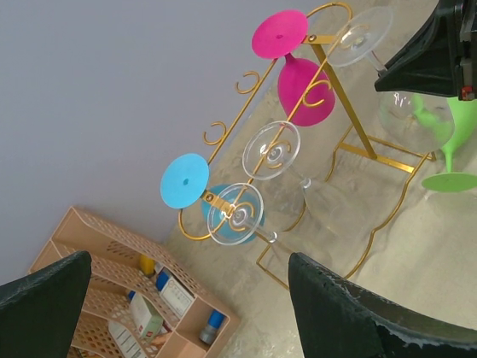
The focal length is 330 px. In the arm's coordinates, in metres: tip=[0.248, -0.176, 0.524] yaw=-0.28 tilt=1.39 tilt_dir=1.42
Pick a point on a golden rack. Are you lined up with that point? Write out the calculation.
Golden rack: at (317, 41)
Going straight down, the gripper lands at: (387, 351)
Gap right in the image: about 0.058 m, after correcting for the viewing angle (in raw pixels, the point is left of the landing spot)
Gap up in the image: about 0.306 m
Image right, in the arm's axes = (cos(yaw), sin(yaw)) = (cos(-0.28), sin(-0.28)) = (0.961, -0.276)
Image up, in the arm's axes = (-sin(yaw), cos(yaw)) = (0.276, 0.961)
Move = gap right * image right + gap up * image up = 0.058 * (0.961, -0.276) + 0.306 * (0.276, 0.961) = (0.140, 0.278) m
Target = tip + move = (0.248, -0.176) + (0.140, 0.278) = (0.388, 0.102) m
Length of the move = sqrt(0.140^2 + 0.278^2) = 0.311 m
Lined up (within 0.02 m)? 0.311 >= 0.02, so no
